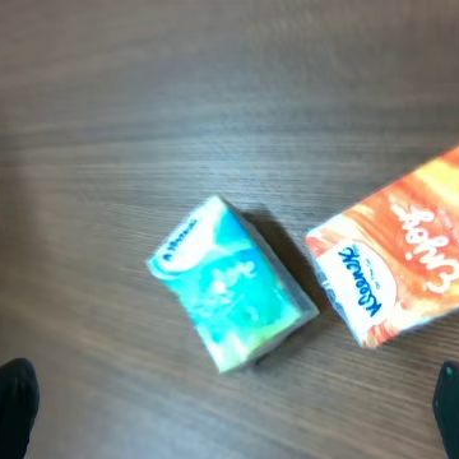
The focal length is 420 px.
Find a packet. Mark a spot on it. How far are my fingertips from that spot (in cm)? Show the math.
Where the fingertips would meet: pixel (235, 380), depth ≈ 9.5 cm
Packet: pixel (434, 244), depth ≈ 14.9 cm
Ahead = object depth - fingertip depth = 14.9 - 9.5 = 5.4 cm
Right of the fingertips ≈ 7.2 cm
Down from the fingertips ≈ -2.9 cm
Distance = sqrt(ahead^2 + right^2 + down^2) = sqrt(5.4^2 + 7.2^2 + (-2.9)^2) = 9.5 cm
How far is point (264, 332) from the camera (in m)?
0.18
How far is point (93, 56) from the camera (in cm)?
30.6
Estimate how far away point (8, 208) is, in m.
0.34
